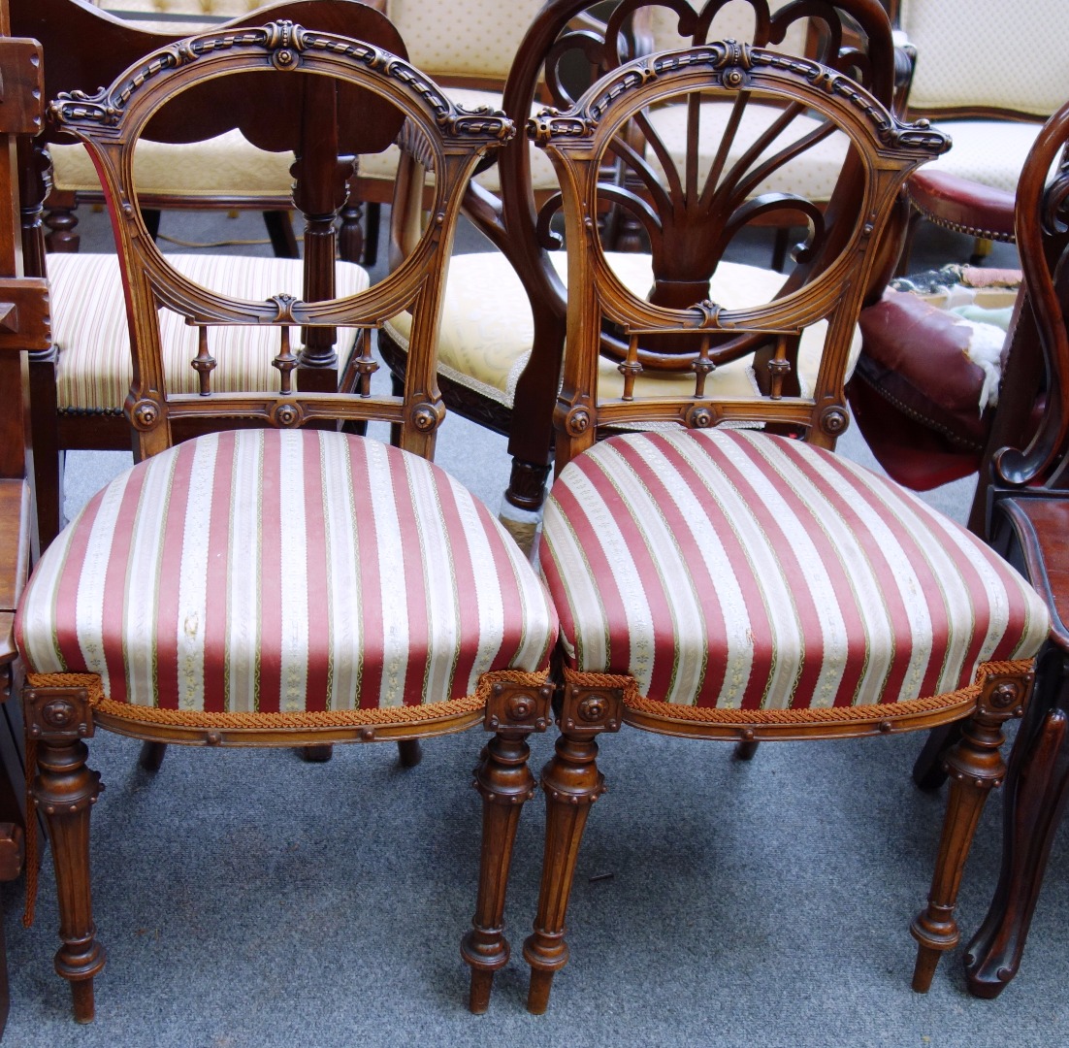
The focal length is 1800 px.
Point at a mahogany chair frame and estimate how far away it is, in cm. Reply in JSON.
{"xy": [285, 410], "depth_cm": 176.8}
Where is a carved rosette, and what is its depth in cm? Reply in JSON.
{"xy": [58, 713], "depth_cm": 147.2}
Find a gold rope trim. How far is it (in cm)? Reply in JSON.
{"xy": [296, 716], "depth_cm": 150.6}
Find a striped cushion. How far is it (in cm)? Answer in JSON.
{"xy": [285, 579], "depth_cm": 150.8}
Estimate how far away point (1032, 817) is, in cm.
171.2
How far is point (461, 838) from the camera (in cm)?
192.0
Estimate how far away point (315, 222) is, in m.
1.86
